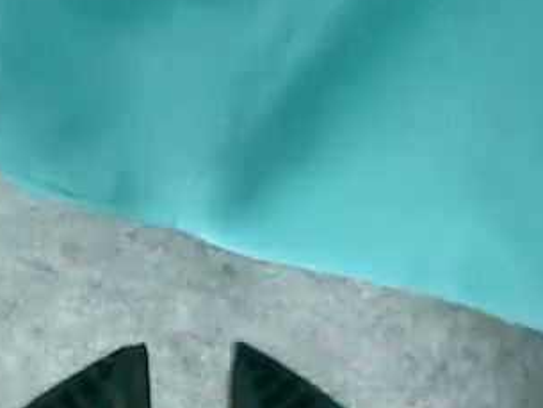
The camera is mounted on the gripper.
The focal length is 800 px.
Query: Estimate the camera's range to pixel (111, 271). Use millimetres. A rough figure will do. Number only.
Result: 172
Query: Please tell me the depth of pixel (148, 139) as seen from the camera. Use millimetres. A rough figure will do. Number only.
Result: 163
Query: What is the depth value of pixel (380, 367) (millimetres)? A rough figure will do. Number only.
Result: 177
